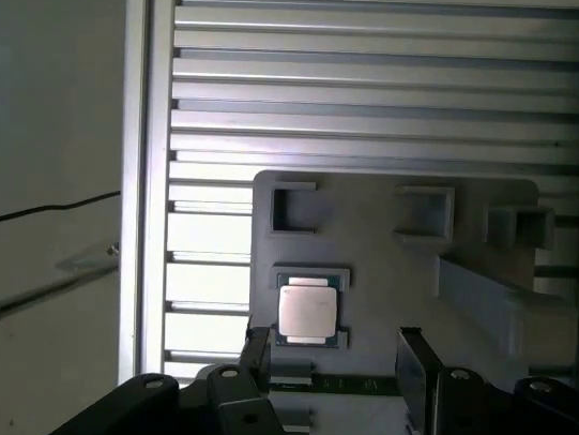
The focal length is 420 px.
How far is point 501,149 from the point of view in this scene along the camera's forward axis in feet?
1.05

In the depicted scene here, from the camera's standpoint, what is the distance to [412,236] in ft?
0.96

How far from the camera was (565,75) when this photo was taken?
313 mm

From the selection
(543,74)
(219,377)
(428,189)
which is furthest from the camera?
(543,74)

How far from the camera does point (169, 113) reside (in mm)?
331

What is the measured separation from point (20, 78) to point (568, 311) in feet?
4.53

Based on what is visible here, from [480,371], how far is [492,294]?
0.14 meters

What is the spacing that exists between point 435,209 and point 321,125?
10.6 centimetres

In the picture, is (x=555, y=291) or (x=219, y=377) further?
(x=555, y=291)

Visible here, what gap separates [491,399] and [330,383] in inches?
8.74

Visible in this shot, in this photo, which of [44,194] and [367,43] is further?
[44,194]

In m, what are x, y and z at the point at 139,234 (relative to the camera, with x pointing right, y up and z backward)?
(-0.117, -0.013, -0.335)

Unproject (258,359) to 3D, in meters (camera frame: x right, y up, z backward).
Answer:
(-0.010, -0.044, -0.132)

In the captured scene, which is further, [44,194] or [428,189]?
[44,194]

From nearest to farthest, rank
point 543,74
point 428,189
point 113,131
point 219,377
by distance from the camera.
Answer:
point 219,377 → point 428,189 → point 543,74 → point 113,131

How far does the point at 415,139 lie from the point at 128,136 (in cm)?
22.3

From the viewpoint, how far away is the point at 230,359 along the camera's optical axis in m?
0.34

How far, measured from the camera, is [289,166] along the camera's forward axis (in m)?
0.33

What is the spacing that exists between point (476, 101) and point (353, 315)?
19.0cm

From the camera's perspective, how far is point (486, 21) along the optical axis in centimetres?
31.4

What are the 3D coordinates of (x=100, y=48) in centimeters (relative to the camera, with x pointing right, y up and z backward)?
(-51.8, 46.2, -116.0)

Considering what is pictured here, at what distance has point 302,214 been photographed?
32.2cm

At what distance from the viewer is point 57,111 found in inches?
46.08
